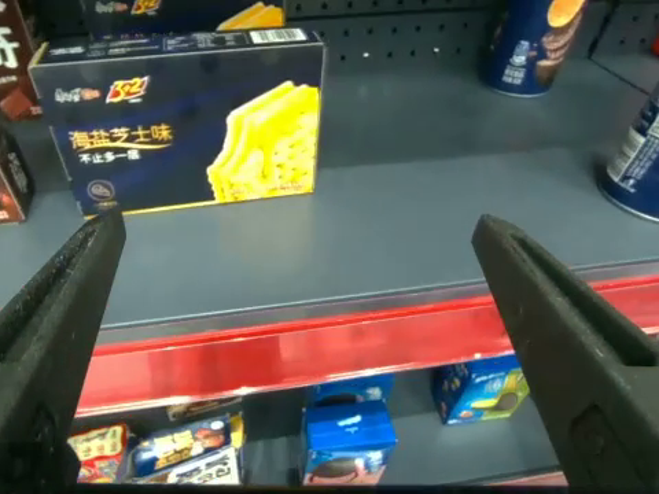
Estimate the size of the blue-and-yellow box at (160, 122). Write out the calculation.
Physical size ≈ 14.6 cm
Opposite edges: (51, 130), (319, 112)
Apparent size = √((319 - 51)² + (130 - 112)²) = 269 px
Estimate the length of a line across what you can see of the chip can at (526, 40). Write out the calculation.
Physical size ≈ 6.5 cm
Opposite edges: (495, 30), (567, 54)
Apparent size = √((567 - 495)² + (54 - 30)²) = 76 px
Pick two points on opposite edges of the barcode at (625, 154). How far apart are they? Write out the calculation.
Physical size ≈ 3.0 cm
Opposite edges: (611, 177), (638, 134)
Apparent size = √((638 - 611)² + (177 - 134)²) = 51 px
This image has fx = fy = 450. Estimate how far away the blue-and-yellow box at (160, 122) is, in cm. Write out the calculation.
Depth = focal length · physical size / apparent size = 450 · 14.6 / 269 = 24.4 cm
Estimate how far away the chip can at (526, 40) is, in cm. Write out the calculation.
Depth = focal length · physical size / apparent size = 450 · 6.5 / 76 = 38.5 cm
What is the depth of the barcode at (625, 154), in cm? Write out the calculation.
Depth = focal length · physical size / apparent size = 450 · 3.0 / 51 = 26.5 cm
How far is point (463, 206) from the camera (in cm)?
29.7
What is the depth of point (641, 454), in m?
0.069
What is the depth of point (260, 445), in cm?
53.6
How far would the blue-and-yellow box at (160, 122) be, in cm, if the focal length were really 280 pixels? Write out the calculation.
Depth = focal length · physical size / apparent size = 280 · 14.6 / 269 = 15.2 cm
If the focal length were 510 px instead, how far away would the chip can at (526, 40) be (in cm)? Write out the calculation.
Depth = focal length · physical size / apparent size = 510 · 6.5 / 76 = 43.6 cm
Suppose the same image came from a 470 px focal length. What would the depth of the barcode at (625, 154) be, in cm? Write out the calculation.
Depth = focal length · physical size / apparent size = 470 · 3.0 / 51 = 27.6 cm
